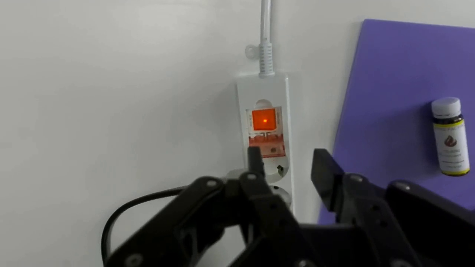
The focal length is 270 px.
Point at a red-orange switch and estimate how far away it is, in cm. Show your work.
Position in the image: (264, 123)
Edge pixels: (252, 121), (275, 119)
Size in the image = √((275 - 252)² + (121 - 119)²) = 23 px
Actual size ≈ 2.1 cm
Depth = focal length · actual size / size in the image = 270 · 2.1 / 23 = 24.7 cm
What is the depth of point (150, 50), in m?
0.280
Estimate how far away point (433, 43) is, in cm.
25.8
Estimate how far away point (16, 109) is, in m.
0.313
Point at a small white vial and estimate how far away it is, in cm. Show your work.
Position in the image: (449, 122)
Edge pixels: (445, 98), (455, 176)
Size in the image = √((455 - 445)² + (176 - 98)²) = 79 px
Actual size ≈ 8.0 cm
Depth = focal length · actual size / size in the image = 270 · 8.0 / 79 = 27.3 cm
